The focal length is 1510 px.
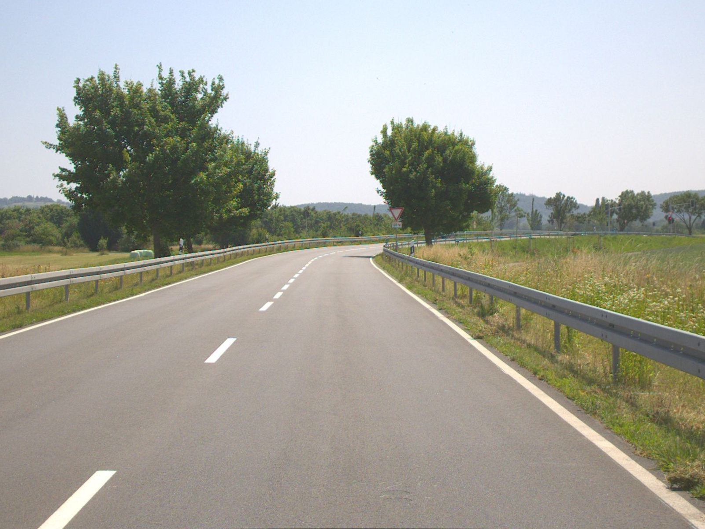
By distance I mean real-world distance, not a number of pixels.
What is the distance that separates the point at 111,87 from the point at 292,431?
201ft

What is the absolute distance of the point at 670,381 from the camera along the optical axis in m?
14.5

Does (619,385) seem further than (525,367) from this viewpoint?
No

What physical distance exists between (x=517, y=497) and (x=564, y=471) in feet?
3.27

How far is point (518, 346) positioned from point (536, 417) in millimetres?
7013

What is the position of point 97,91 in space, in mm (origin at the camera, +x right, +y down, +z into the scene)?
(-12209, -8204, 72225)

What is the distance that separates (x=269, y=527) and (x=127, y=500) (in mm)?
1183

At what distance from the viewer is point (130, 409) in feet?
42.6

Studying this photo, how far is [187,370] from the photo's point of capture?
1660cm

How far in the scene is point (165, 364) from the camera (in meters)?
17.2

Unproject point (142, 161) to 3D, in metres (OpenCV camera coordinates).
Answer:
(-10.09, -4.93, 72.47)

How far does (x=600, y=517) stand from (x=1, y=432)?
17.3 ft

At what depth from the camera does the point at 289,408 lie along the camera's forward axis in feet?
43.0

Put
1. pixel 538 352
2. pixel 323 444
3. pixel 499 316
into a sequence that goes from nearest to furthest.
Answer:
pixel 323 444 < pixel 538 352 < pixel 499 316

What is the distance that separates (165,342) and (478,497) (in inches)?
473

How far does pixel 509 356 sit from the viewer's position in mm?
18359

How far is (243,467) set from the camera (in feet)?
32.3

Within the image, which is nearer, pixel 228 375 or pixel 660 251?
pixel 228 375

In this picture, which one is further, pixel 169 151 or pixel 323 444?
pixel 169 151

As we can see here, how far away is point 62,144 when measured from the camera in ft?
241

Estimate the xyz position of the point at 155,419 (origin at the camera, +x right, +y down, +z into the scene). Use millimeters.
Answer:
(-1609, 1259, 12322)

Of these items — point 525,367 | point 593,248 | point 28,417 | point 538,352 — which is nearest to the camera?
point 28,417

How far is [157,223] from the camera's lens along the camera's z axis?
74.2 m
